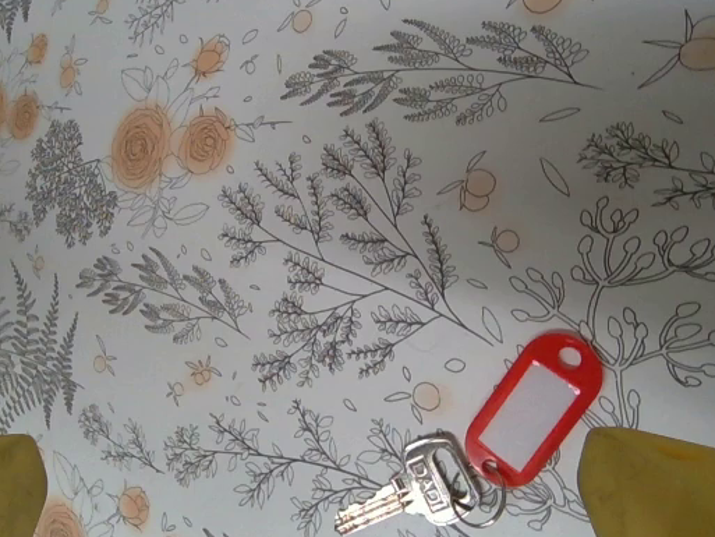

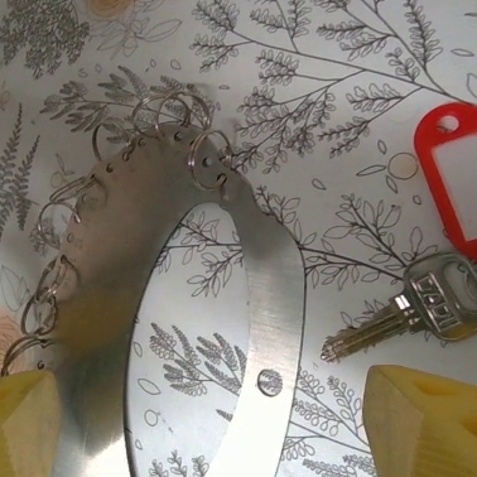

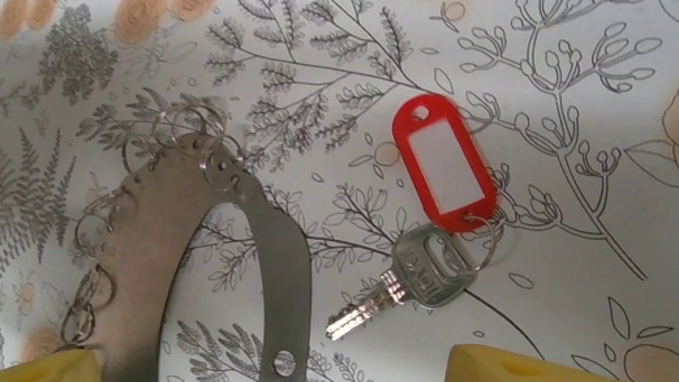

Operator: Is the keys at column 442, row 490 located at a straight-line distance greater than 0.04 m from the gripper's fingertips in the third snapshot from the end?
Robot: yep
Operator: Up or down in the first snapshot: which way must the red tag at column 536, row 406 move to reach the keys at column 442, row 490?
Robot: down
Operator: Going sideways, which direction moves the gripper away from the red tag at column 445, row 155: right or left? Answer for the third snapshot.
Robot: left
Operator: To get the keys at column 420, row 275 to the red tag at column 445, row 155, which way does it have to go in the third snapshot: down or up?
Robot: up
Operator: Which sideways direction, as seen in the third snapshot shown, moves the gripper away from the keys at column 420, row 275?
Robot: left
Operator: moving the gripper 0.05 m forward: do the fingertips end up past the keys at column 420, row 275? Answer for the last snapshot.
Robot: nope
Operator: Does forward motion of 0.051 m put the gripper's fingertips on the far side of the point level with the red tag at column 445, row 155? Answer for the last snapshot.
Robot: nope
